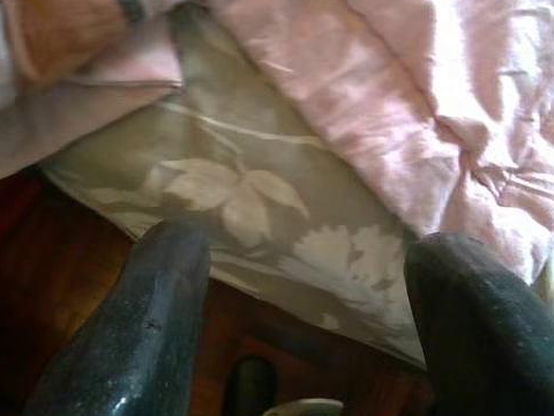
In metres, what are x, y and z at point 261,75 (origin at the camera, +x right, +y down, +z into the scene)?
(-0.009, -0.071, 0.253)

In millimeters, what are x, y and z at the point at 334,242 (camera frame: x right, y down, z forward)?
(34, 21, 278)

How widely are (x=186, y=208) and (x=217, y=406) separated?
0.441 m

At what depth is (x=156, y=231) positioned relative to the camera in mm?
90

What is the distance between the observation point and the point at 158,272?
72 mm

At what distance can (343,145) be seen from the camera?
250mm

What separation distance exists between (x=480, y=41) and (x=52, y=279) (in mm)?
617

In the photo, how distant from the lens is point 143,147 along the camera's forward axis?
27.2cm

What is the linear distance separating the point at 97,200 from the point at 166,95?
0.358 feet

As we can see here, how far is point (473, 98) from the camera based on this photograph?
247 mm

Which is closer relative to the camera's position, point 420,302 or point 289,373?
point 420,302

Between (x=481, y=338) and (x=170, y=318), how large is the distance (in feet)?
0.151

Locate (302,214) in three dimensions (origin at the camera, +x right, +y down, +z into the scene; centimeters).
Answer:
(1.5, 0.4, 27.4)

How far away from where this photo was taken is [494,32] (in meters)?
0.250

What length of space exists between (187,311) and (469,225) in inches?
8.18

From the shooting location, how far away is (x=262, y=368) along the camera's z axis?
2.072 feet

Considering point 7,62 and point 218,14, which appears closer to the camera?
point 7,62

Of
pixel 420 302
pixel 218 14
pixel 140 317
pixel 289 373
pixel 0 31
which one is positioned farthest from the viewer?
pixel 289 373

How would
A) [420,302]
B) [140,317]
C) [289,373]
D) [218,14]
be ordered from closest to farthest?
[140,317]
[420,302]
[218,14]
[289,373]

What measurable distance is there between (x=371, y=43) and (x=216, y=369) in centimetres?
52.1

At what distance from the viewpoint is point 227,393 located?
0.626m

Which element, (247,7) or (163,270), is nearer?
(163,270)

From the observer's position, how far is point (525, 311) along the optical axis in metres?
0.065
